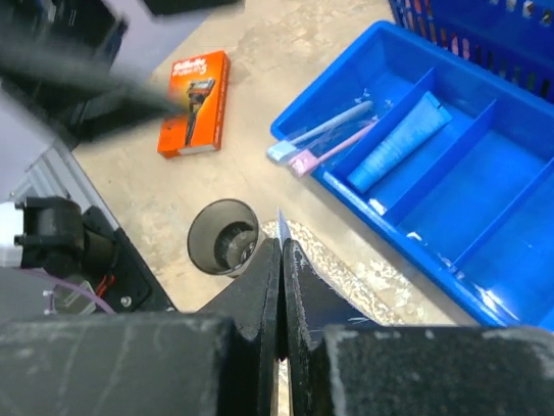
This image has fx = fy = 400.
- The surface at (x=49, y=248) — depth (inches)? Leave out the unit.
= 18.6
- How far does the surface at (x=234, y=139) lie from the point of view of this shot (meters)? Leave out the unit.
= 0.607
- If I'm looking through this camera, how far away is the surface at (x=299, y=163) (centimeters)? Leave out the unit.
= 41.8
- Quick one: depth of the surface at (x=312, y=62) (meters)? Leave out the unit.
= 0.606
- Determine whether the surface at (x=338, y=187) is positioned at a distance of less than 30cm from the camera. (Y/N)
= N
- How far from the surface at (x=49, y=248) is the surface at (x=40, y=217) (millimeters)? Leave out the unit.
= 40
